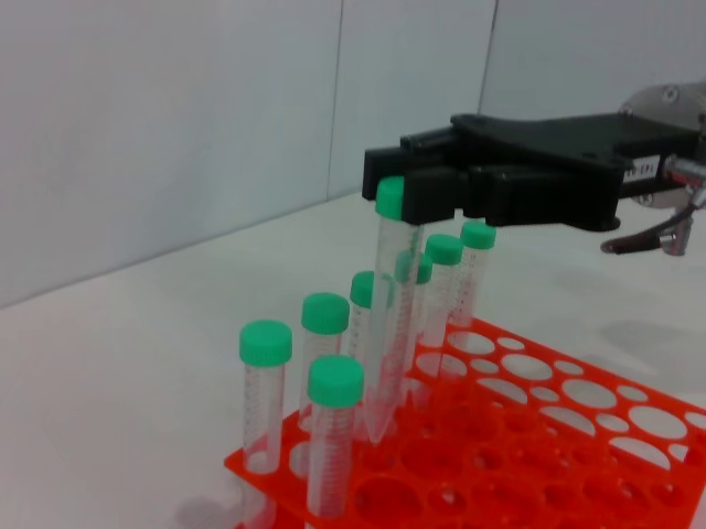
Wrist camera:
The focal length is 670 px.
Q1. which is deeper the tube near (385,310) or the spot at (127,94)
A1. The spot at (127,94)

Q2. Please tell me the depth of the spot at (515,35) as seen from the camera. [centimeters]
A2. 97cm

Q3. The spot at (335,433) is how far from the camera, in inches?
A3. 10in

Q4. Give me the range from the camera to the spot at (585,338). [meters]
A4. 0.54m

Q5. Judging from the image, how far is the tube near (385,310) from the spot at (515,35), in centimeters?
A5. 82cm

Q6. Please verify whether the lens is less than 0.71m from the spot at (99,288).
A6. Yes

